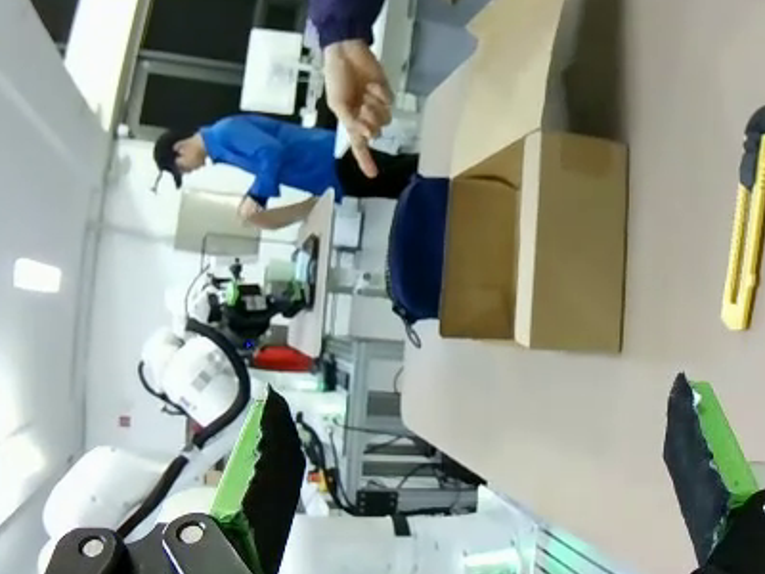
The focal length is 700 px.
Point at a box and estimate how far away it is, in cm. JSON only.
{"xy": [534, 266], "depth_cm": 55.4}
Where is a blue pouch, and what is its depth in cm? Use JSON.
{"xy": [419, 220], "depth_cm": 98.7}
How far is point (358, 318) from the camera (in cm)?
293.0
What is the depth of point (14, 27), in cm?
307.8
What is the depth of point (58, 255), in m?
4.48
